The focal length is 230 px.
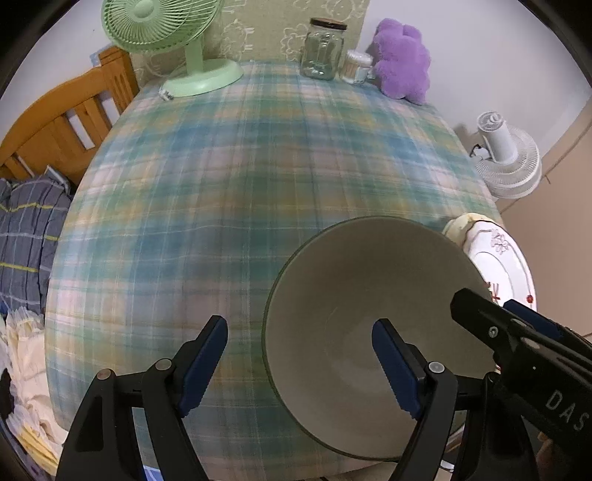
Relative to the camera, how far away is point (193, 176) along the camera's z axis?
230 millimetres

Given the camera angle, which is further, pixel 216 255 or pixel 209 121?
pixel 209 121

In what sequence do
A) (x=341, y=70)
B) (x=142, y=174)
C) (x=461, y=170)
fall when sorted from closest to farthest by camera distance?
(x=142, y=174) → (x=461, y=170) → (x=341, y=70)

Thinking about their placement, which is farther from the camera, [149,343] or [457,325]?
[149,343]

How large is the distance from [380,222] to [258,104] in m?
0.307

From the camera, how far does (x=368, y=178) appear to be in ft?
0.852

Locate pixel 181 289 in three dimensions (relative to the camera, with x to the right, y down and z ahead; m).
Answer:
(-0.106, 0.028, 0.184)

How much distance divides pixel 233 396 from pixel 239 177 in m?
0.219

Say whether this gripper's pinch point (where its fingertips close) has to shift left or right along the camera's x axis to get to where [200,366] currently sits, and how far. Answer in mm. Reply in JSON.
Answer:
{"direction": "left", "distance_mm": 38}

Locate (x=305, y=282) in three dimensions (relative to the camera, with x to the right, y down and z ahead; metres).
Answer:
(0.004, 0.012, 0.113)

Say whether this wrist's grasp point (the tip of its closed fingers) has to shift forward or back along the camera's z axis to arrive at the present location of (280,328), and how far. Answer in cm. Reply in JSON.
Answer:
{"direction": "back", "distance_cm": 3.1}

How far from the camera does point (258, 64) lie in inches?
14.61

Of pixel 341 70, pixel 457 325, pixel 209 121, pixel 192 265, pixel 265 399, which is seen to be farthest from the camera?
pixel 341 70

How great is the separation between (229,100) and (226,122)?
2.86 inches

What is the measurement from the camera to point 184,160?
9.39 inches

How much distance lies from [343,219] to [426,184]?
155 mm

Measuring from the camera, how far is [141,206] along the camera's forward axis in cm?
20.8

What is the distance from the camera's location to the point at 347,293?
0.414 ft

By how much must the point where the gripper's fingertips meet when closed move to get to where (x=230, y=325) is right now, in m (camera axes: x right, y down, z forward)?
(-0.057, 0.022, 0.049)

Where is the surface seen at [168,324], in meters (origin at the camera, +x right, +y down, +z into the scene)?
(-0.114, 0.058, 0.170)

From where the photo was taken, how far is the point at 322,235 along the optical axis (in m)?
0.115

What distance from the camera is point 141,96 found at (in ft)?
0.978

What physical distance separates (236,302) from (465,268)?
0.174m

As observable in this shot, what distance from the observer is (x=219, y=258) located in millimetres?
199

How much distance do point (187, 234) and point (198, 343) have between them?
0.496 feet

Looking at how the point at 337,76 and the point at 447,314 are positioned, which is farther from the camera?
the point at 337,76

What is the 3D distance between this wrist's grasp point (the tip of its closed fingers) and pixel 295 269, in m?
0.036
